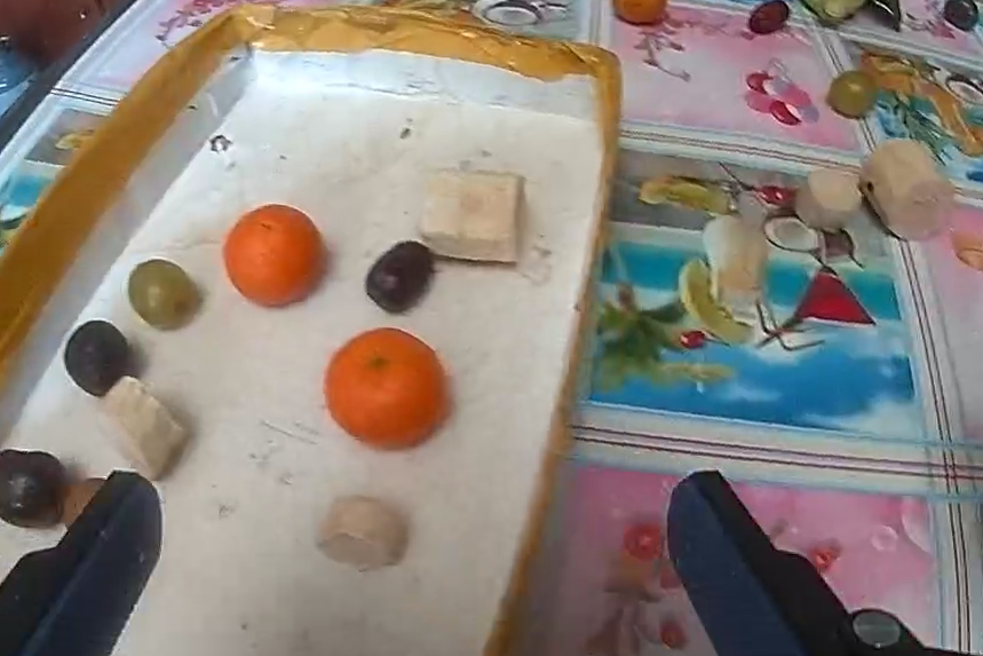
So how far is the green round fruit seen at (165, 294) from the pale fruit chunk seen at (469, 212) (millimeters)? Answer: 109 millimeters
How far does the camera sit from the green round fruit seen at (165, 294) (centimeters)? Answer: 23.6 centimeters
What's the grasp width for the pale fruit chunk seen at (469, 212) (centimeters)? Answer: 3.3 centimeters
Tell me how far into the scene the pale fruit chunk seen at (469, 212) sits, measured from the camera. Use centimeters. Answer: 23.4 centimeters
